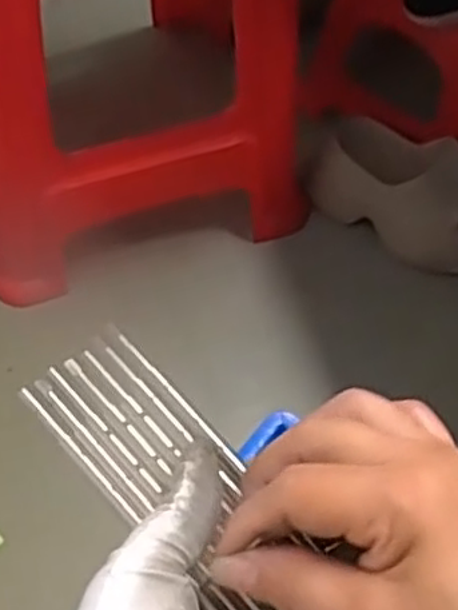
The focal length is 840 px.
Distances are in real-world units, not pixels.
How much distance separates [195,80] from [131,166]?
0.758 ft

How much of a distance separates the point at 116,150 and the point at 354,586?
2.231ft

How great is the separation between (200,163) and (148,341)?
0.655ft

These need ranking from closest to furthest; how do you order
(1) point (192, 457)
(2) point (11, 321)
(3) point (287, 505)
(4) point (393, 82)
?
(3) point (287, 505), (1) point (192, 457), (2) point (11, 321), (4) point (393, 82)

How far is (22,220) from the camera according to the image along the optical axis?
2.751 ft

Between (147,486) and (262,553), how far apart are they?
6.4 centimetres

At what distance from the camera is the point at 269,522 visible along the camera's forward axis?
0.285 metres

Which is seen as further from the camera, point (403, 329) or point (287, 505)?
point (403, 329)

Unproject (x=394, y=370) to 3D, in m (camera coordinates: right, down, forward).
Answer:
(0.184, 0.075, 0.965)

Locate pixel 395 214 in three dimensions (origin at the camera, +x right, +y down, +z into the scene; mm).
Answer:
(189, -101, 1012)

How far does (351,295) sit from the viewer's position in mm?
1008

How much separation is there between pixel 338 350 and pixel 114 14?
570 millimetres

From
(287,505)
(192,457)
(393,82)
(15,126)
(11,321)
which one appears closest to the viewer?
(287,505)

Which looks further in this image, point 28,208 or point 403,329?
point 403,329

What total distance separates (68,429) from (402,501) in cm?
13.9

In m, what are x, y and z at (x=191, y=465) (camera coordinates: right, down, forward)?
(-0.014, 0.062, 0.319)

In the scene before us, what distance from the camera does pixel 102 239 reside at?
1.009m

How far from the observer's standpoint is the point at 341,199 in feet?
3.413

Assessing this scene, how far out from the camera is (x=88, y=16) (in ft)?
3.902

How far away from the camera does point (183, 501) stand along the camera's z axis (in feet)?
1.012

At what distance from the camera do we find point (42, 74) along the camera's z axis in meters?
0.760

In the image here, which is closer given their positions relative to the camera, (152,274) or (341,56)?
(152,274)

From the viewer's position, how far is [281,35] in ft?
2.799
